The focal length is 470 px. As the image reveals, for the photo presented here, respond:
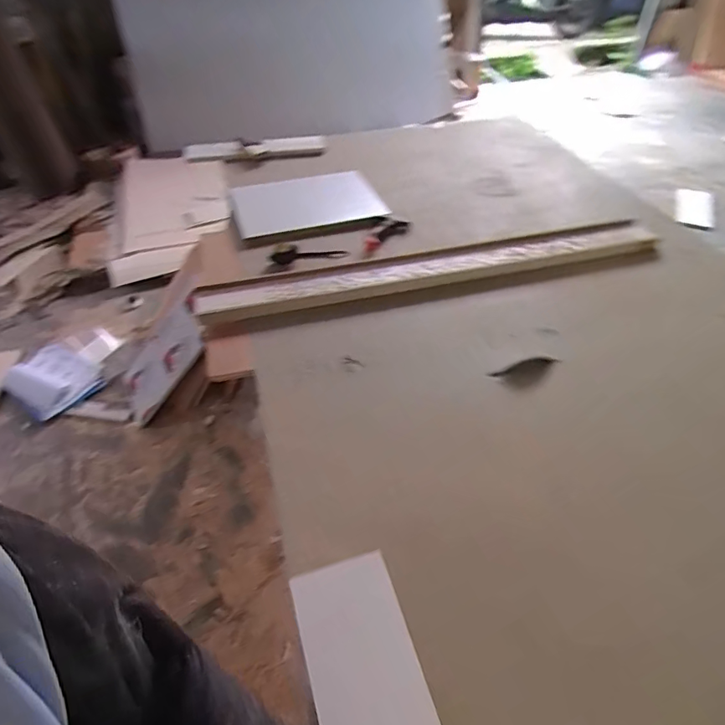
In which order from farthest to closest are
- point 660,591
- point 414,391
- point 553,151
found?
1. point 553,151
2. point 414,391
3. point 660,591

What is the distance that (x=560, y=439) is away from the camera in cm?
80.1

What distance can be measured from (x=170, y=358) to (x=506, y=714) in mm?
1605

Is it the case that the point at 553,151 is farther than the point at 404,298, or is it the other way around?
the point at 553,151

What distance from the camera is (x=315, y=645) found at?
22.86 inches

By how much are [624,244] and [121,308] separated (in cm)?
216.2

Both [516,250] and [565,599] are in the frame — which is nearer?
[565,599]

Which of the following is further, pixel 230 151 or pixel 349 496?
pixel 230 151

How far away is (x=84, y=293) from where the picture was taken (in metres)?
2.457

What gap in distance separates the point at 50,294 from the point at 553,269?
7.770 ft

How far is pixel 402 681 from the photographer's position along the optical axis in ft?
1.906

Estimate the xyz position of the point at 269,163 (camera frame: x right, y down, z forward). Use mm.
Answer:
(-319, -680, 1625)

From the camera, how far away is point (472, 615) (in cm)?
64.1

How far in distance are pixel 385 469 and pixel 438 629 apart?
0.251 metres

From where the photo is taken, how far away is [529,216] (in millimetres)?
1364

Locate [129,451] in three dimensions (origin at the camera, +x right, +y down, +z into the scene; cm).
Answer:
(-85.7, 32.8, 174.6)

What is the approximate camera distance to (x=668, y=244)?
1195 mm

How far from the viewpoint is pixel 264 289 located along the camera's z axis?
3.582ft

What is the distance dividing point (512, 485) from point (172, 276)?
2.117 meters

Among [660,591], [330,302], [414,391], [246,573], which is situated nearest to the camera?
[660,591]

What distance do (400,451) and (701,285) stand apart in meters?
0.822

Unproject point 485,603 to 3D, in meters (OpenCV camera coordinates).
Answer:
(0.166, 0.327, 0.644)

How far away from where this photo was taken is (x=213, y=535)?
151.6 cm
